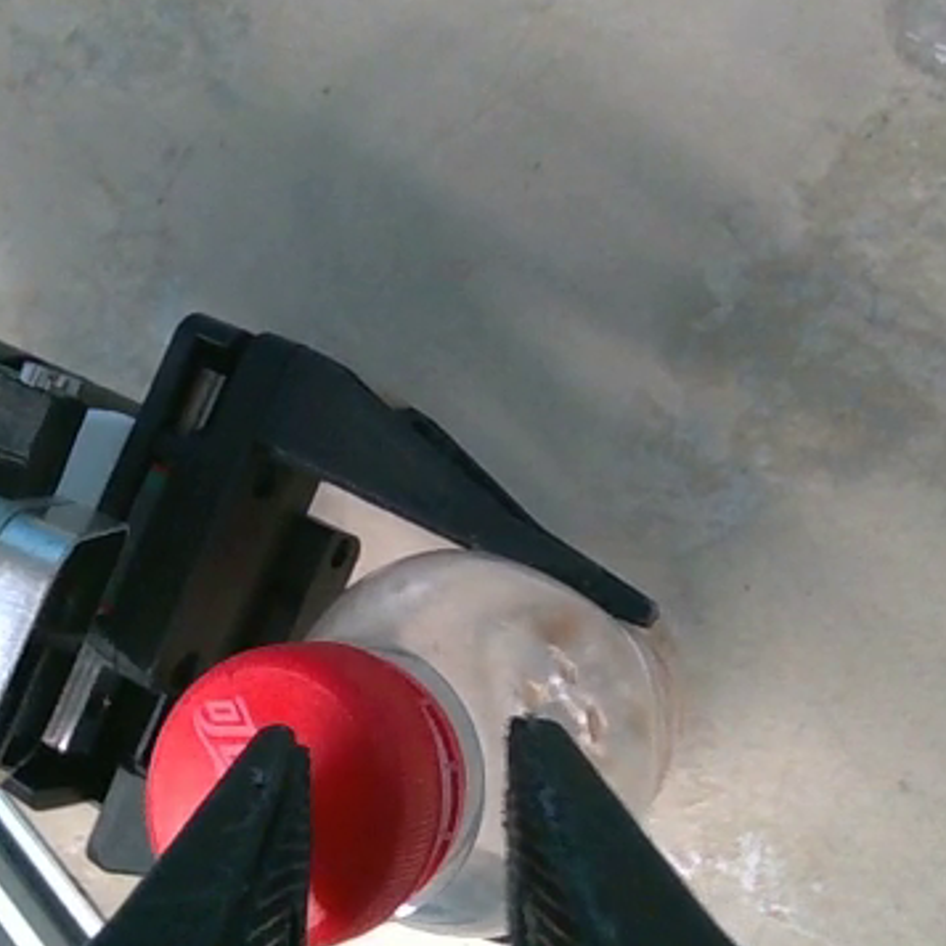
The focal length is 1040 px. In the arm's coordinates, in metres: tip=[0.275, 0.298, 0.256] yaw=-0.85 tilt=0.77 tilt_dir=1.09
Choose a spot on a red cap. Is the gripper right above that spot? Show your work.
Red cap: at (390, 806)
Spot straight below the gripper: (443, 767)
Offset right in the image ≈ -0.004 m
Offset up in the image ≈ -0.003 m
Image right, in the arm's axes = (cos(yaw), sin(yaw)) = (cos(-0.85), sin(-0.85)) = (0.660, -0.751)
Image up, in the arm's axes = (-sin(yaw), cos(yaw)) = (0.751, 0.660)
Move = offset right * image right + offset up * image up = -0.004 * (0.660, -0.751) + (-0.003) * (0.751, 0.660) = (-0.005, 0.001) m
Target = tip + move = (0.275, 0.298) + (-0.005, 0.001) = (0.270, 0.299) m
Length of the move = sqrt((-0.005)^2 + 0.001^2) = 0.005 m
Lined up (within 0.02 m)? 0.005 < 0.02, so yes
